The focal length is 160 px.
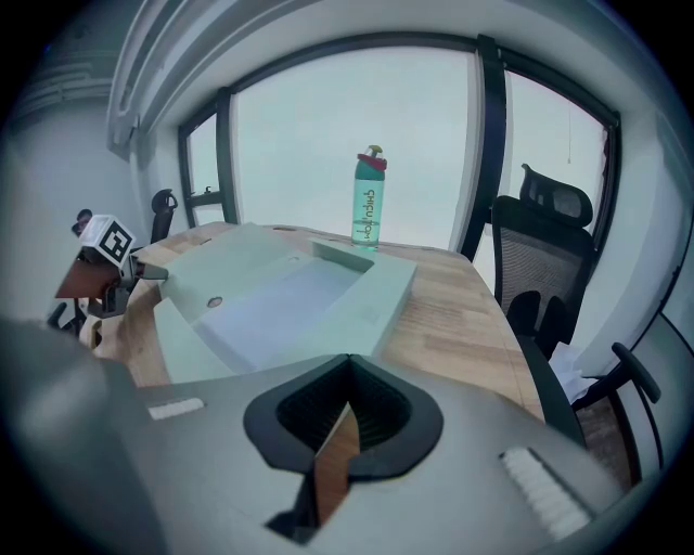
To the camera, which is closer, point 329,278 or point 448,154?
point 329,278

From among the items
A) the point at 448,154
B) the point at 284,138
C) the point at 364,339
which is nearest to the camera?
the point at 364,339

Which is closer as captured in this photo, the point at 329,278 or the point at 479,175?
the point at 329,278

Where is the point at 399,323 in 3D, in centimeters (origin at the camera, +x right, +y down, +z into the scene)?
(7.1, 7.1, 22.2)

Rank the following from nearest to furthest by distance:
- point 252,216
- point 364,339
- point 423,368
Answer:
point 364,339 → point 423,368 → point 252,216

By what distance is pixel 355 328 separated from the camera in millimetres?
140

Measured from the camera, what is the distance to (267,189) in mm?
988

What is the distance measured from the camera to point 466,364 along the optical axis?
160 mm

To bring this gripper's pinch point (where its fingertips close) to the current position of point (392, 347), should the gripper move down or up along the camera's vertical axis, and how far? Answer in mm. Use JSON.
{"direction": "down", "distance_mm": 38}

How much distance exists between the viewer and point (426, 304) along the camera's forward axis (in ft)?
0.858

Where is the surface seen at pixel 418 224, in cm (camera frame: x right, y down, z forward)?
(34.4, -24.7, 77.0)

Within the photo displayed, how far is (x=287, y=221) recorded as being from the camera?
1.041 m

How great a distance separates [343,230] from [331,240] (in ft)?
1.399

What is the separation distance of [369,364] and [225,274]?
0.309m

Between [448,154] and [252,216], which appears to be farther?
[252,216]

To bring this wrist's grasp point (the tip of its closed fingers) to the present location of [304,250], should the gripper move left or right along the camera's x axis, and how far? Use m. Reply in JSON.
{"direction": "left", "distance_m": 0.118}

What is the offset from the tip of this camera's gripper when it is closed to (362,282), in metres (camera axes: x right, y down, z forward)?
(0.023, -0.042, 0.097)

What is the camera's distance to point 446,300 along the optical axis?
27.0 centimetres

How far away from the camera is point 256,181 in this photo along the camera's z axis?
3.251 ft

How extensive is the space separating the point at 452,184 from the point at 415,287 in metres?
0.649

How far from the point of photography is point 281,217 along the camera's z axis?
1049 millimetres

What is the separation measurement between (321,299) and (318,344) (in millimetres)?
114

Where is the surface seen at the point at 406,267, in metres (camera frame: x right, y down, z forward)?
(0.088, -0.010, 0.247)

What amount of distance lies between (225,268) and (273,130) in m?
1.058

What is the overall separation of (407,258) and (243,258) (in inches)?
15.58

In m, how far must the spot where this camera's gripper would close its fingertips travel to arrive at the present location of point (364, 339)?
0.035

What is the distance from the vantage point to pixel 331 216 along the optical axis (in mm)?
915
